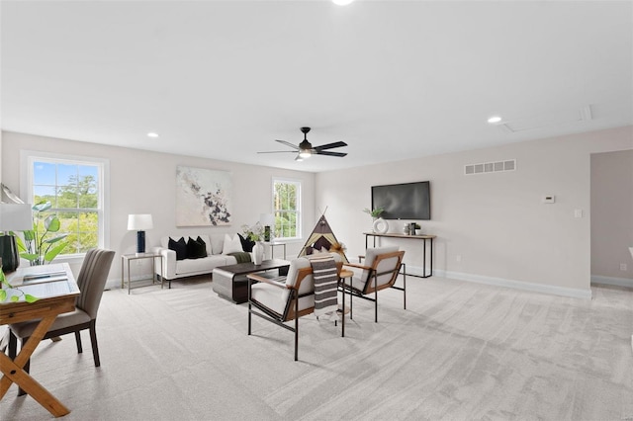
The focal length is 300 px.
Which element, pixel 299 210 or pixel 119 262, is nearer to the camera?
pixel 119 262

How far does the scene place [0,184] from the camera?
409 cm

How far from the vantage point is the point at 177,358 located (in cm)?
265

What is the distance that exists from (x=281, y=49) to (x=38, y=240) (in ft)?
15.6

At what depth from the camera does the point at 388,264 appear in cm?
365

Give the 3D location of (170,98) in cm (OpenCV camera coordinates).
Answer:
(-150, -116, 310)

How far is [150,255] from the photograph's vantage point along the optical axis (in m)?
5.04

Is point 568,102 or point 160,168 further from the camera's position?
point 160,168

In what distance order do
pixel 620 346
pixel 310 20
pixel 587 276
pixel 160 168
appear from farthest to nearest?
1. pixel 160 168
2. pixel 587 276
3. pixel 620 346
4. pixel 310 20

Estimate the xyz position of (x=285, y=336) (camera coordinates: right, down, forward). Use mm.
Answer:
(-321, 1300, 3098)

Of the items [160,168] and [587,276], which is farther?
[160,168]

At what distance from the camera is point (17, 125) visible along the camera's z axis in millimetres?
3969

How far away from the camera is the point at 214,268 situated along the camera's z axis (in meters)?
5.04

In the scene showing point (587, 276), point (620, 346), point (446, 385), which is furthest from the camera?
point (587, 276)

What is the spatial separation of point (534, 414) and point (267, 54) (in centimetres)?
307

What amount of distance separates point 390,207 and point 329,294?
4.25 metres

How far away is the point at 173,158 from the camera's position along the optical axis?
586 cm

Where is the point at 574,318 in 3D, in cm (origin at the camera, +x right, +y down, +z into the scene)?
(309, 130, 361)

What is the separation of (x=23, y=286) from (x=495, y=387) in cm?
355

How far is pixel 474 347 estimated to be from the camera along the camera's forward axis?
9.38 feet

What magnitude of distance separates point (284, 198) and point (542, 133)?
5.52m

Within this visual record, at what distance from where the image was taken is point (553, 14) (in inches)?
71.2

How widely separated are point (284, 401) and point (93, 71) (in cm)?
300
